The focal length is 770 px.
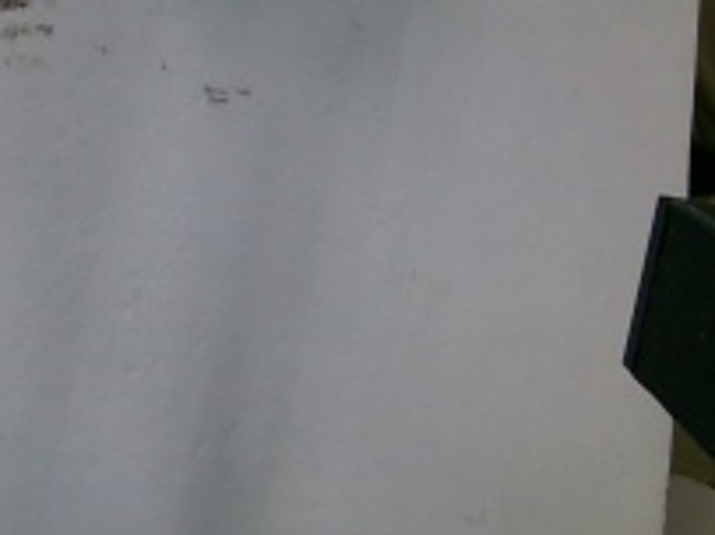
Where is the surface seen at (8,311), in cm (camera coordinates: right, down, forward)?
(-11.7, 1.5, 24.1)

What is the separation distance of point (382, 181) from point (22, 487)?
0.157 meters

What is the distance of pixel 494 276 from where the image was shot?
268 millimetres

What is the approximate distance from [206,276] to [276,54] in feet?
0.262

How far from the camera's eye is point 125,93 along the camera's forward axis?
0.249 m

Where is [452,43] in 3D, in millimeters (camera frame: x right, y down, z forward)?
(32, -77, 268)

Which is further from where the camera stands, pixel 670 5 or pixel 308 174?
pixel 670 5

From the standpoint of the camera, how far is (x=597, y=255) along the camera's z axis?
0.274m

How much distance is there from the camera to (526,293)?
270 millimetres

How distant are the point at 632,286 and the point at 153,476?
0.560 feet

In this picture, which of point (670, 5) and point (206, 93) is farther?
point (670, 5)

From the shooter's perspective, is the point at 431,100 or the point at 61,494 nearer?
the point at 61,494

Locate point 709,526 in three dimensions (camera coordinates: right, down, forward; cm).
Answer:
(31.3, 23.4, 78.8)

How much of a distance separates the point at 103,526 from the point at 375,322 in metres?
0.112

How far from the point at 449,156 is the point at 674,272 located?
0.169 m

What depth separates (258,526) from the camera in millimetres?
253

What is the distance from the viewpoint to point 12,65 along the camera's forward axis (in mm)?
243

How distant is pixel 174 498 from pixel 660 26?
0.229m

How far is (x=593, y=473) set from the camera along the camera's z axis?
27.2 cm

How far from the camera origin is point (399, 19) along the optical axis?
0.265 meters

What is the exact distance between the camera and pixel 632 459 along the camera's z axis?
27.4 centimetres
